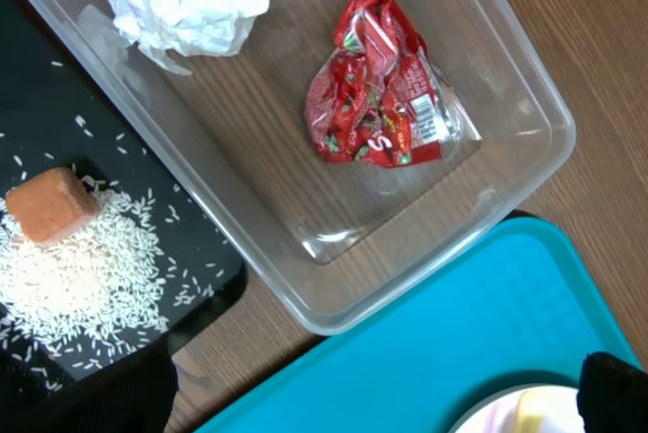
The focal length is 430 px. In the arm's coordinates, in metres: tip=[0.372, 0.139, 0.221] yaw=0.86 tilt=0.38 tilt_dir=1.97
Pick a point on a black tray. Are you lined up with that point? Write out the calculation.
Black tray: pixel (25, 96)
Spot straight below the gripper: (323, 227)
Gap right in the image ~ -0.191 m
Gap up in the image ~ 0.087 m
Image right, in the arm's axes = (cos(yaw), sin(yaw)) = (cos(0.86), sin(0.86)) = (0.652, 0.758)
Image up, in the arm's axes = (-sin(yaw), cos(yaw)) = (-0.758, 0.652)
Move = gap right * image right + gap up * image up = -0.191 * (0.652, 0.758) + 0.087 * (-0.758, 0.652) = (-0.190, -0.088) m
Target = tip + move = (0.372, 0.139) + (-0.190, -0.088) = (0.182, 0.051) m
Length of the move = sqrt((-0.190)**2 + (-0.088)**2) = 0.209 m
Lined up (within 0.02 m)? 0.209 >= 0.02, so no
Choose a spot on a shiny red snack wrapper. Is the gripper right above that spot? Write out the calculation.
Shiny red snack wrapper: pixel (379, 121)
Spot straight below the gripper: (323, 227)
Gap right in the image ~ 0.035 m
Gap up in the image ~ 0.075 m
Image right, in the arm's axes = (cos(yaw), sin(yaw)) = (cos(0.86), sin(0.86)) = (0.652, 0.758)
Image up, in the arm's axes = (-sin(yaw), cos(yaw)) = (-0.758, 0.652)
Move = gap right * image right + gap up * image up = 0.035 * (0.652, 0.758) + 0.075 * (-0.758, 0.652) = (-0.034, 0.075) m
Target = tip + move = (0.372, 0.139) + (-0.034, 0.075) = (0.338, 0.214) m
Length of the move = sqrt((-0.034)**2 + 0.075**2) = 0.082 m
Lined up (within 0.02 m)? 0.082 >= 0.02, so no
